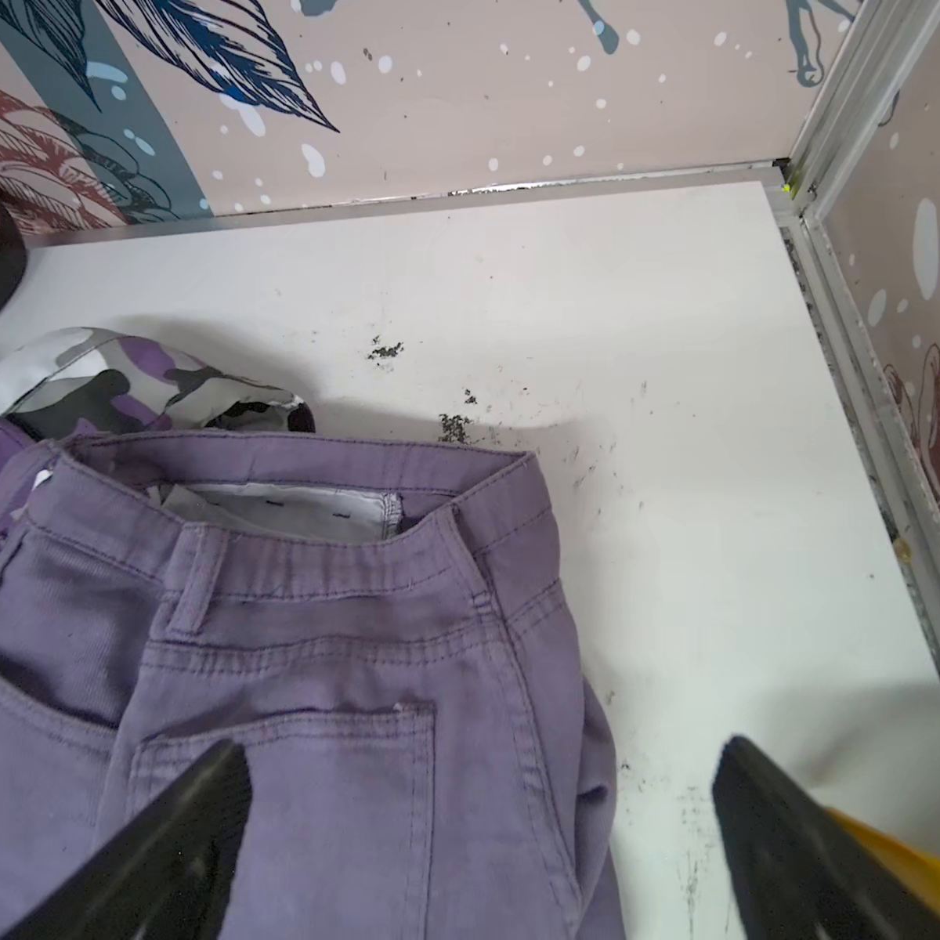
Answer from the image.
L/R offset from the fingertips to the purple trousers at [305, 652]	89 mm to the left.
fingertip plane to the purple trousers	130 mm.
